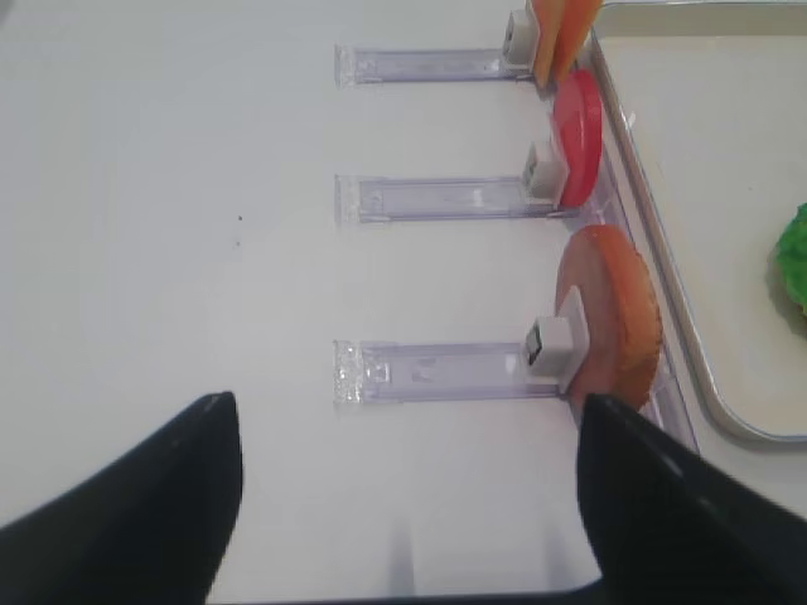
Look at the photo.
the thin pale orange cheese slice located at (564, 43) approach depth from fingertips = 0.370 m
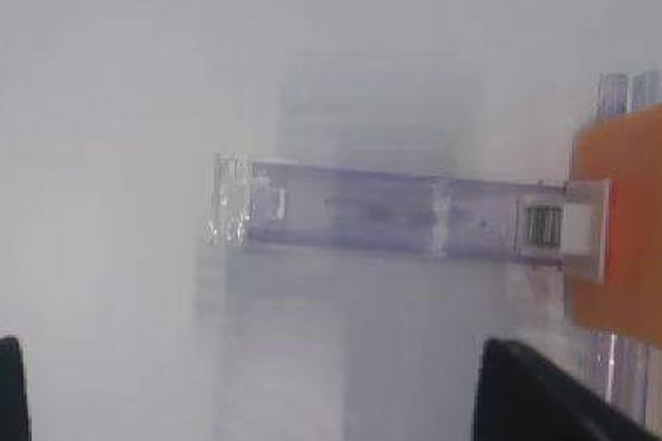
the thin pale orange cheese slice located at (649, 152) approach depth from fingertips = 0.164 m
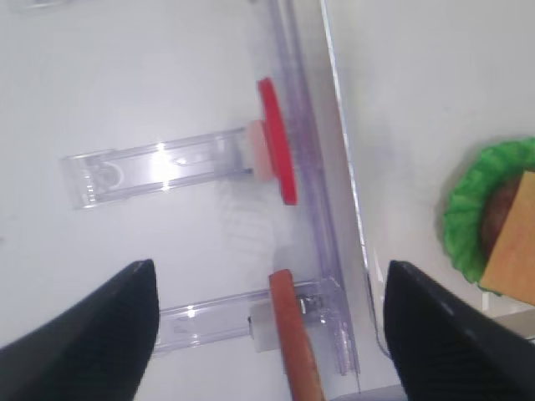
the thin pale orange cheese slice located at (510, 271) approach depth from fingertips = 0.133 m
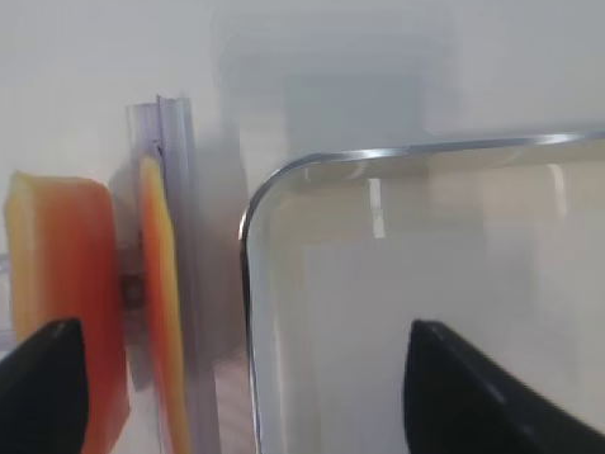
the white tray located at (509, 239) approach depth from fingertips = 0.102 m
